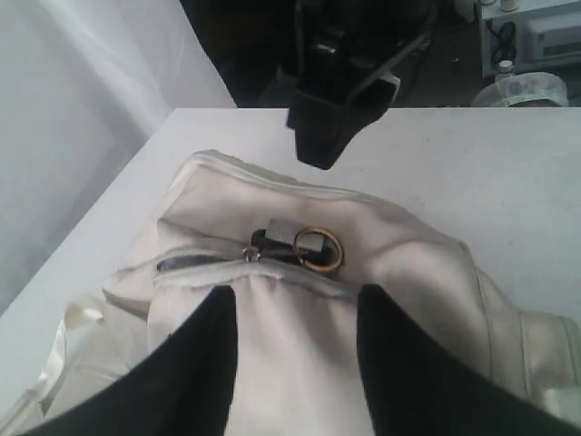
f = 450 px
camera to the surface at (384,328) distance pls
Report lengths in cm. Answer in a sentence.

The distance from the camera to the surface at (384,328) is 9.2 cm.

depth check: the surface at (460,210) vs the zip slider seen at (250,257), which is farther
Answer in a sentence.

Ranking the surface at (460,210) and the zip slider seen at (250,257) by depth, the farther comes out as the surface at (460,210).

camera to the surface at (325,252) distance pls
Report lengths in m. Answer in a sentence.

The surface at (325,252) has a depth from the camera of 0.232 m.

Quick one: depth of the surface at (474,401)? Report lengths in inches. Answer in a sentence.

The surface at (474,401) is at a depth of 2.6 in.

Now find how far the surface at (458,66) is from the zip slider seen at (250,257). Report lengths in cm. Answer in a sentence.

The surface at (458,66) lies at a distance from the zip slider seen at (250,257) of about 182.1 cm.

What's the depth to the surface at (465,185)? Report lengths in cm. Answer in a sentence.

The surface at (465,185) is at a depth of 42.1 cm.

